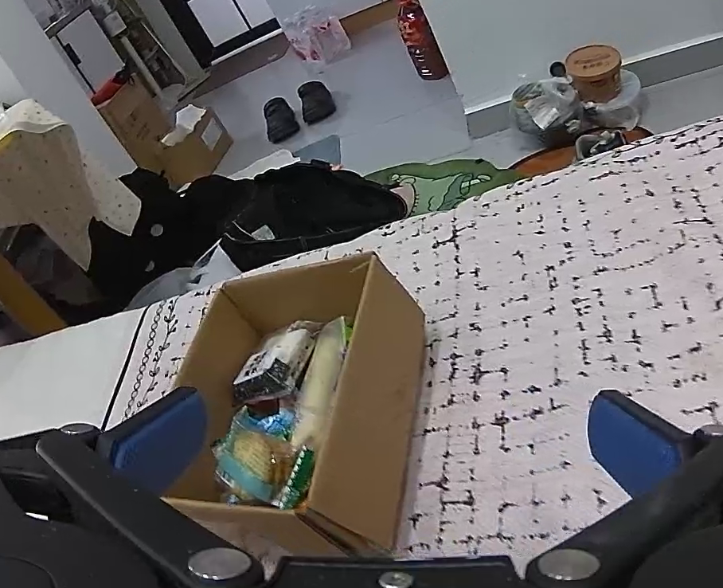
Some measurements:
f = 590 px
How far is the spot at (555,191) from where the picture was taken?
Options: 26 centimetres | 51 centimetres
51 centimetres
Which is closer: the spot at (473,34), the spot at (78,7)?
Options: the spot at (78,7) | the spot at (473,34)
the spot at (473,34)
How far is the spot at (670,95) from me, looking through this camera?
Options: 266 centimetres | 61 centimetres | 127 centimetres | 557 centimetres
127 centimetres
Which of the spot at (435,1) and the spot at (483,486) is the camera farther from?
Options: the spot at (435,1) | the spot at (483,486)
the spot at (435,1)
